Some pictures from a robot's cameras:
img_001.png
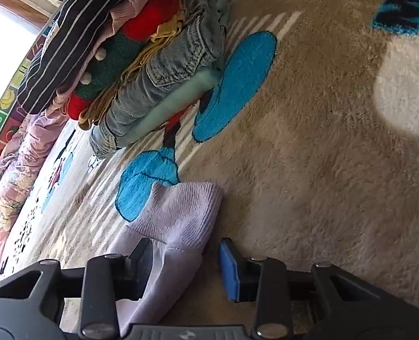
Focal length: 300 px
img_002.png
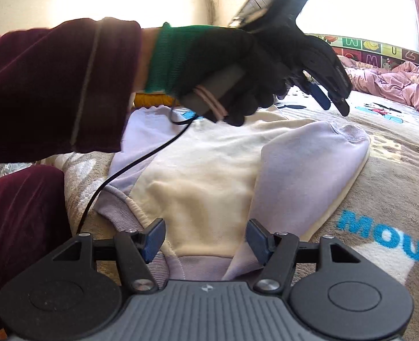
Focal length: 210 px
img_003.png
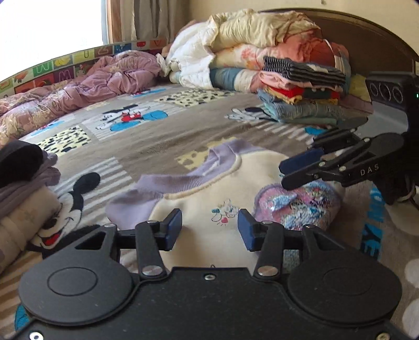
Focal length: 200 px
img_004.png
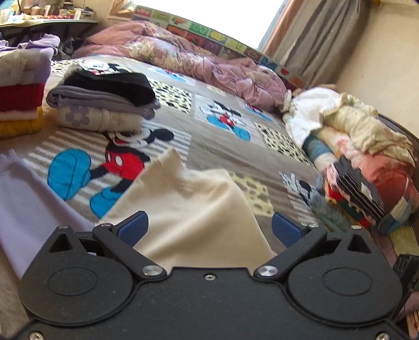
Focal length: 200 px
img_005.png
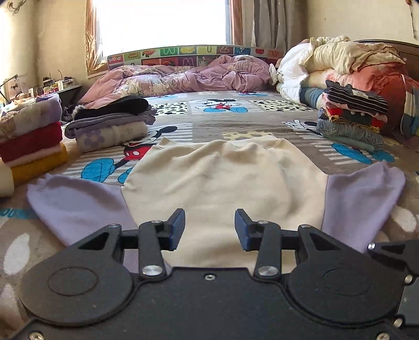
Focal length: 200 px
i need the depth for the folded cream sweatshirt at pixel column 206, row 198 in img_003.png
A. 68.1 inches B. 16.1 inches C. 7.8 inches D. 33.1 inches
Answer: C.
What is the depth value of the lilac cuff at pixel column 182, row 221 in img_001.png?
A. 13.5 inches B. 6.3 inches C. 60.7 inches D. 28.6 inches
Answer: B.
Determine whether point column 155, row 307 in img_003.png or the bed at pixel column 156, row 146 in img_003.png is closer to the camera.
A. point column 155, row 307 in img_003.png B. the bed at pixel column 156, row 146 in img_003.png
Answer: A.
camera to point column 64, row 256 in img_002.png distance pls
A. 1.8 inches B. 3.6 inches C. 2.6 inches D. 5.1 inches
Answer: C.
